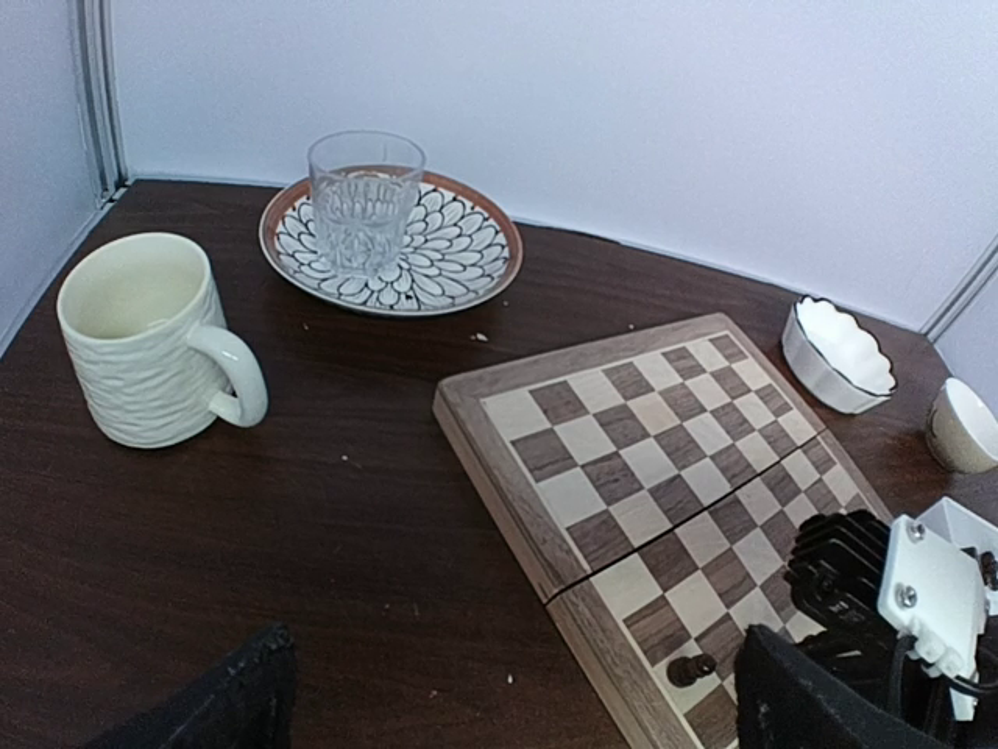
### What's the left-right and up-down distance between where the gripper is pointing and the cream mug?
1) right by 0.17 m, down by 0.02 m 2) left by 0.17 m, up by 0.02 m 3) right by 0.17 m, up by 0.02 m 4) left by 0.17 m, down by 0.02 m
2)

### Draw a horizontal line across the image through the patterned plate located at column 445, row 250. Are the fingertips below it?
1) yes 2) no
1)

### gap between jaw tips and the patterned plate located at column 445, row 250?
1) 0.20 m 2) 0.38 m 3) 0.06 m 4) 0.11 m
2)

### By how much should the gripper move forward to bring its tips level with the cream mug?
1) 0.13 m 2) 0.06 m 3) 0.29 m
1)

